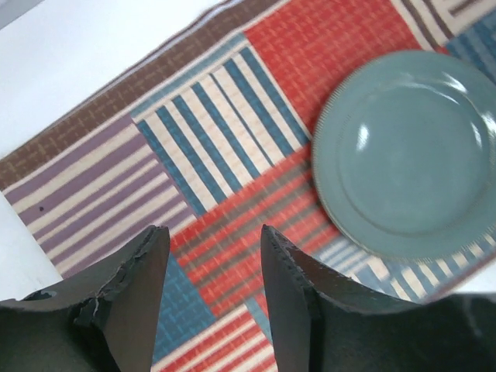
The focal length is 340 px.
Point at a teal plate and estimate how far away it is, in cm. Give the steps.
Location: (415, 145)
Endpoints: (416, 51), (416, 260)
Apparent span = 260 - 51 = 209 px
Actual span: about 22.0 cm
Distance = focal length * actual span / apparent span = 340 * 22.0 / 209 = 35.8 cm
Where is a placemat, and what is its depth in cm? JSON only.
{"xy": [178, 153], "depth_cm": 36.1}
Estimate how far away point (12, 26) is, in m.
0.353
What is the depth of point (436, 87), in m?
0.359
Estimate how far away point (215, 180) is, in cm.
36.3
